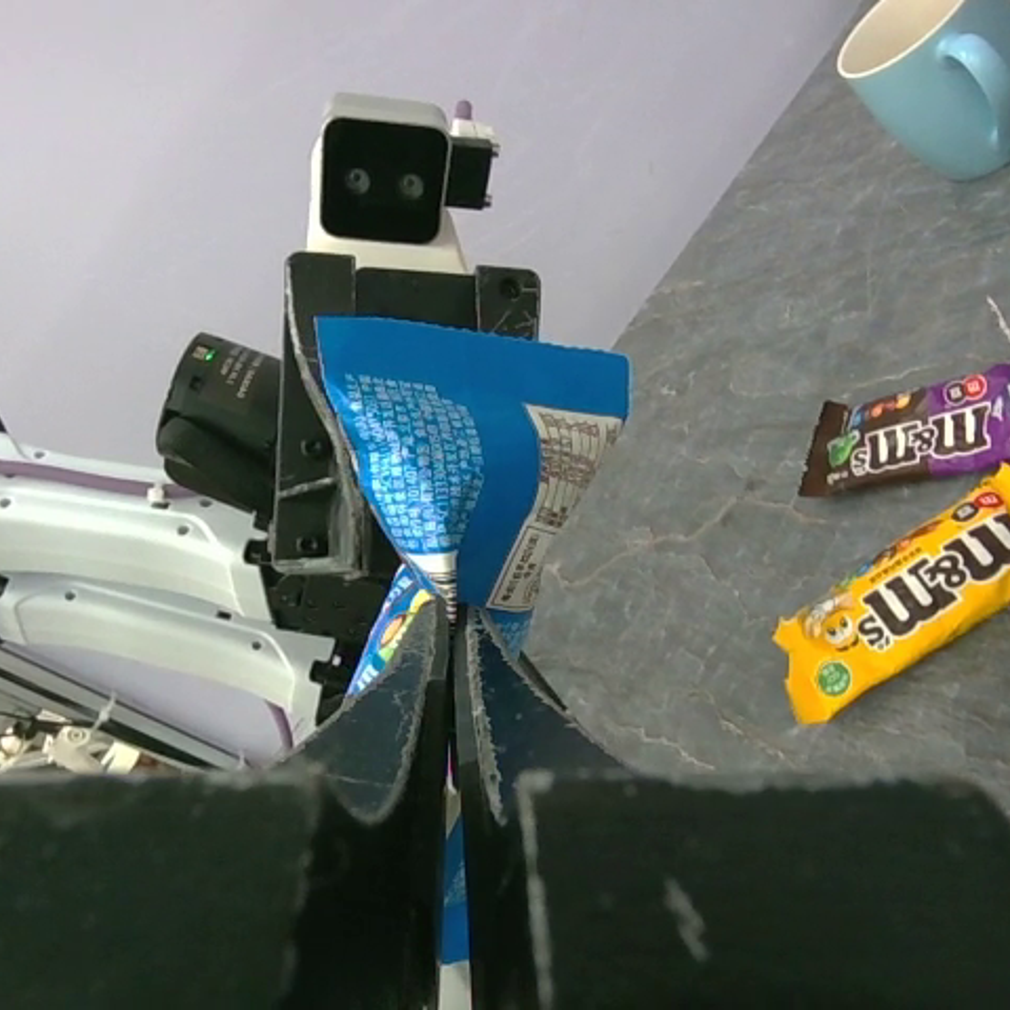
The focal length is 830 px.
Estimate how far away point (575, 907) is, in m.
0.03
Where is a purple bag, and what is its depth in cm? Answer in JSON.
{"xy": [933, 419], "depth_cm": 40.3}
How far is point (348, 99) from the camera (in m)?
0.26
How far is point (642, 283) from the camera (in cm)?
82.8
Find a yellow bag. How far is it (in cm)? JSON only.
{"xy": [922, 594], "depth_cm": 35.3}
